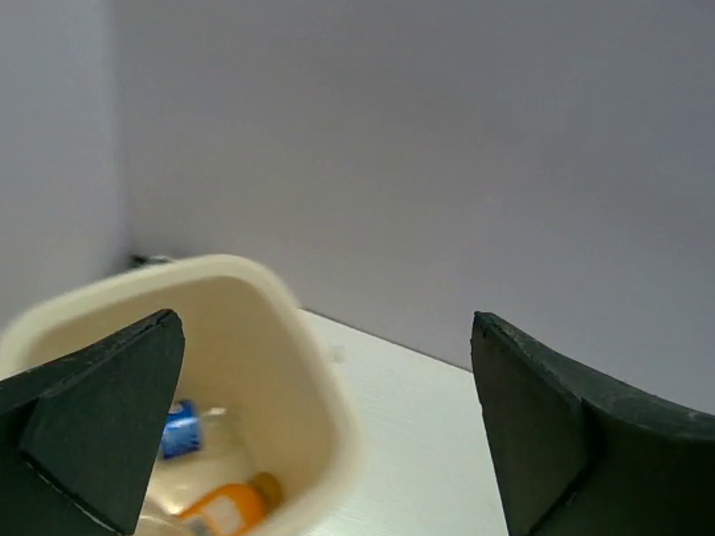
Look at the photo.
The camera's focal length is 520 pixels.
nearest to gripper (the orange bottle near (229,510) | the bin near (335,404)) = bin
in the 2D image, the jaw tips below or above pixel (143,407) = above
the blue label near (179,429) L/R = left
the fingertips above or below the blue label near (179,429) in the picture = above
